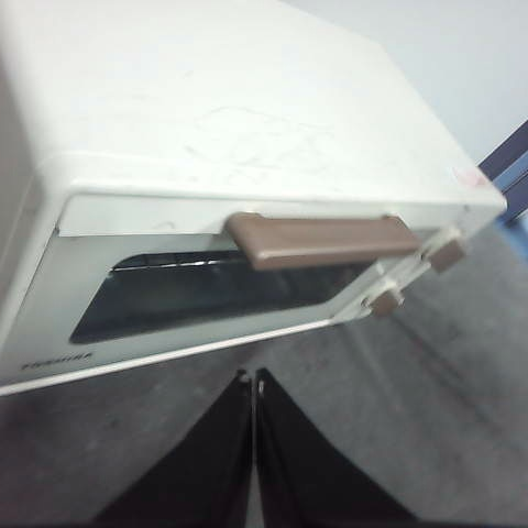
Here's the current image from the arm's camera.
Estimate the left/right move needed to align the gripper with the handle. 1.3 inches to the right or so.
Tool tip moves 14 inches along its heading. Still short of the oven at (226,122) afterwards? no
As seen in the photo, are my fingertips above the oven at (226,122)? No.
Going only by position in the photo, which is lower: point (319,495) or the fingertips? In the photo, point (319,495) appears lower than the fingertips.
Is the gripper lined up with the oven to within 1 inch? no
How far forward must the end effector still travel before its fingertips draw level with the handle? Approximately 5.3 inches.
